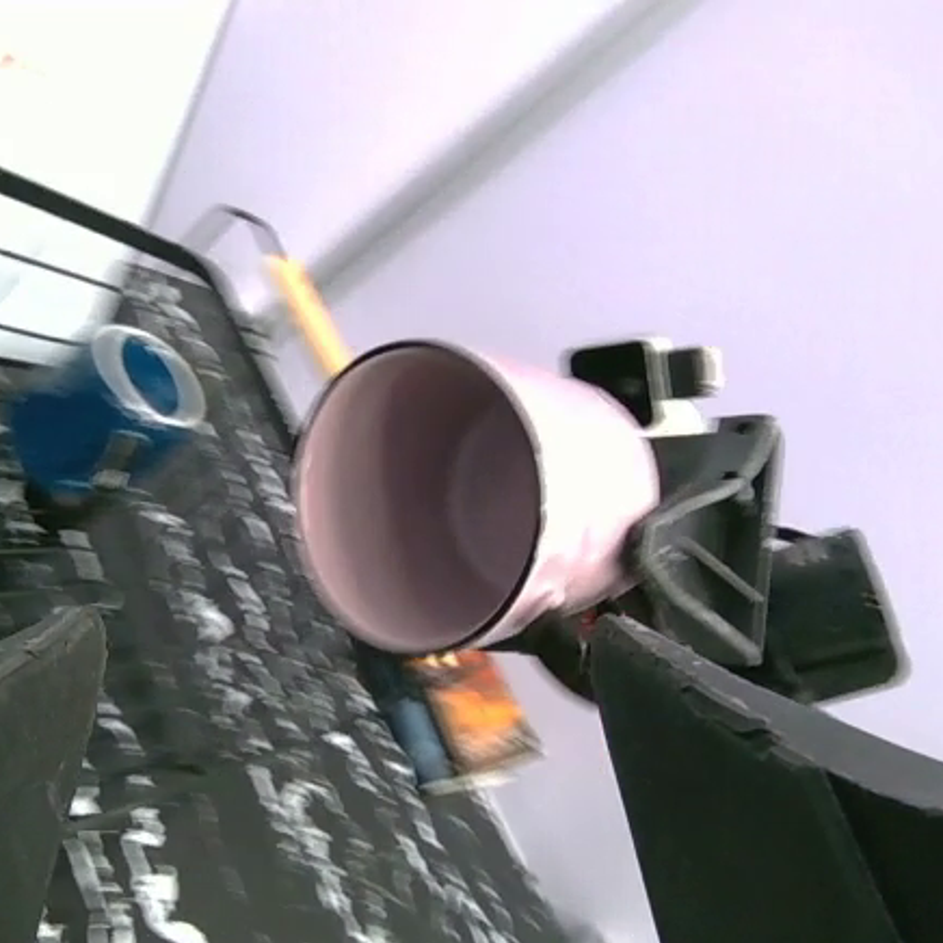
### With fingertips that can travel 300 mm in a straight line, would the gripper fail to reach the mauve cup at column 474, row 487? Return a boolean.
False

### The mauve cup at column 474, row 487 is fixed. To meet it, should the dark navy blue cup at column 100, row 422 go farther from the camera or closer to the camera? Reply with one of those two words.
closer

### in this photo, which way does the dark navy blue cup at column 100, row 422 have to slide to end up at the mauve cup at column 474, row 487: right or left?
right

